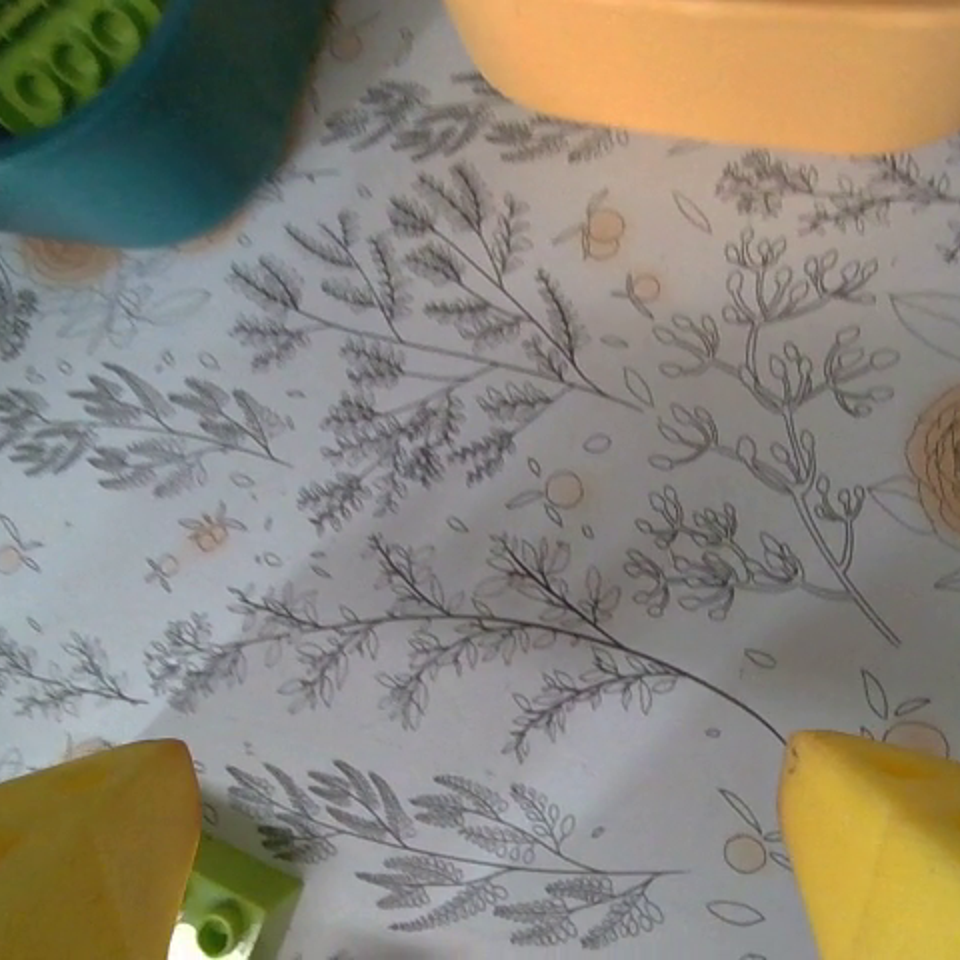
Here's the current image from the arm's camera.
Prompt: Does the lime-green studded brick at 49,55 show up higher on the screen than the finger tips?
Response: Yes.

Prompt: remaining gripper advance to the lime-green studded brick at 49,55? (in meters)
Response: Estimated 0.162 m.

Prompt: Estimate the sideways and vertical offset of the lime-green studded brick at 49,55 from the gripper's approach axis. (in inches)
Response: You'd move 4.4 in to the left and 3.4 in up.

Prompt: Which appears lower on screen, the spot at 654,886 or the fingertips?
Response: In the camera image, the spot at 654,886 appears lower than the fingertips.

